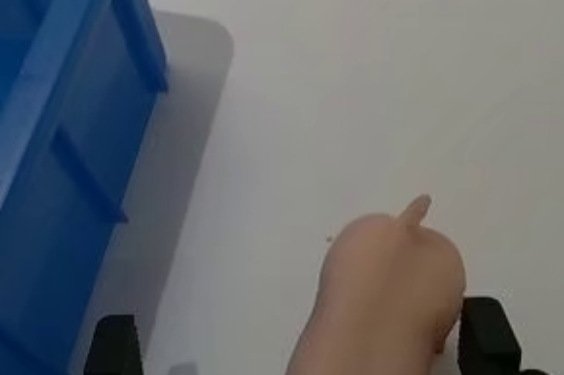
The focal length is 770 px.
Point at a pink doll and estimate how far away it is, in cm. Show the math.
Position in the image: (370, 329)
Edges: (304, 330), (432, 372)
Span in pixels = √((432 − 304)² + (372 − 330)²) = 135 px
Real span ≈ 2.6 cm
Distance from the camera = focal length × real span / span in pixels = 770 × 2.6 / 135 = 14.8 cm
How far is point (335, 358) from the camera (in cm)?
14.6
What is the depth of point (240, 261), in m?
0.212
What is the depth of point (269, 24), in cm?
25.8
